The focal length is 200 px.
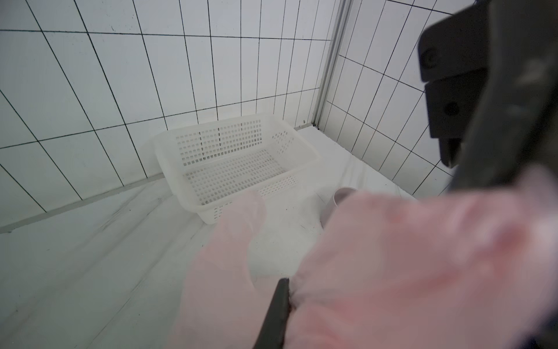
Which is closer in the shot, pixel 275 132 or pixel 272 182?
pixel 272 182

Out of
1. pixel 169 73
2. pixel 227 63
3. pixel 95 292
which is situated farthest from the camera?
pixel 227 63

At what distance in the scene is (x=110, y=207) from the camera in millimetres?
425

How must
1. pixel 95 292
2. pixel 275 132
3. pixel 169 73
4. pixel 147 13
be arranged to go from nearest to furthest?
pixel 95 292 < pixel 147 13 < pixel 169 73 < pixel 275 132

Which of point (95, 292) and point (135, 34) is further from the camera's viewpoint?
point (135, 34)

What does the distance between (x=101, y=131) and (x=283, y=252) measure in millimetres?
457

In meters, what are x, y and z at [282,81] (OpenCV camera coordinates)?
(-0.021, -0.298, 0.663)

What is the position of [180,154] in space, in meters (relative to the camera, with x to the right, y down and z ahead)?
(-0.287, -0.051, 0.517)

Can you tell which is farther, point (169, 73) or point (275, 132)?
point (275, 132)

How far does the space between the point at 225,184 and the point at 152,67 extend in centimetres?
28.8

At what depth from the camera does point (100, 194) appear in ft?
1.492

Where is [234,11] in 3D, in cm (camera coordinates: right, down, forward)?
(-12.7, -35.6, 45.4)

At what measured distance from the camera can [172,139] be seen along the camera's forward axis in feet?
1.599

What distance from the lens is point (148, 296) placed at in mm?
330

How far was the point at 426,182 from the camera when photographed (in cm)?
65.4

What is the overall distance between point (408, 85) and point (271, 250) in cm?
60.1

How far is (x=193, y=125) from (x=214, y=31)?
213 millimetres

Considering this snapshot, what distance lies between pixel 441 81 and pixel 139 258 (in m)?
0.486

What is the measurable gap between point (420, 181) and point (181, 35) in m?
0.782

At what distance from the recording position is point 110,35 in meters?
0.348

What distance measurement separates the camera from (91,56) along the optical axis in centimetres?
34.8

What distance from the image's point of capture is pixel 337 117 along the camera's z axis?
2.712 feet

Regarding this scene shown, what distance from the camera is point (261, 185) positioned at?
0.437 meters
